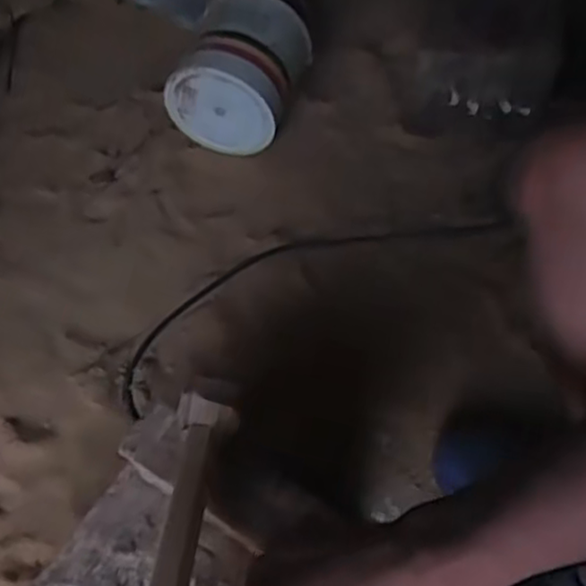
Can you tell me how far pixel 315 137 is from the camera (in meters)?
1.080

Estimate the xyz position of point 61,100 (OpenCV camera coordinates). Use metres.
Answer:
(-0.400, -0.332, 1.146)

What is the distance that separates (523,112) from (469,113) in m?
0.077

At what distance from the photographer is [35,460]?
0.798m

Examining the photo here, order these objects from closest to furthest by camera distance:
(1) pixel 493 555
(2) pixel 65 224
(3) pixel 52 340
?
(1) pixel 493 555
(3) pixel 52 340
(2) pixel 65 224

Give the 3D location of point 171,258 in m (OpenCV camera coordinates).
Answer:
(-0.174, -0.050, 0.967)

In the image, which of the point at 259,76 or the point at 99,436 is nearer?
the point at 99,436

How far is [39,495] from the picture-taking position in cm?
77.8

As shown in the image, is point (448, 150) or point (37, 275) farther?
point (448, 150)

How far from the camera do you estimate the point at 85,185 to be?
1.023m

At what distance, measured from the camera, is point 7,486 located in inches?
30.77

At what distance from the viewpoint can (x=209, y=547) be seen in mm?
591

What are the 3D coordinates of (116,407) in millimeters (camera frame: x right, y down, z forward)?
(-215, 138, 828)

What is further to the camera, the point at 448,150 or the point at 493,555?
the point at 448,150

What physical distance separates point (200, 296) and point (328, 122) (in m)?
0.369

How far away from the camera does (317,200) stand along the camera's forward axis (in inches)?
40.53

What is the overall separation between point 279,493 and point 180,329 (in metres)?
0.342

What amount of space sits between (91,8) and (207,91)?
39.9 cm

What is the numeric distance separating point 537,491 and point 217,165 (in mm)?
801

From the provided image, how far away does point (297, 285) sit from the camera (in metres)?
0.931

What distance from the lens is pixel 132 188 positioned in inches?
39.79

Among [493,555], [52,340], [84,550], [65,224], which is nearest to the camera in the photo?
[493,555]

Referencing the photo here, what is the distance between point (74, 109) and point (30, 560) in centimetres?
71.9
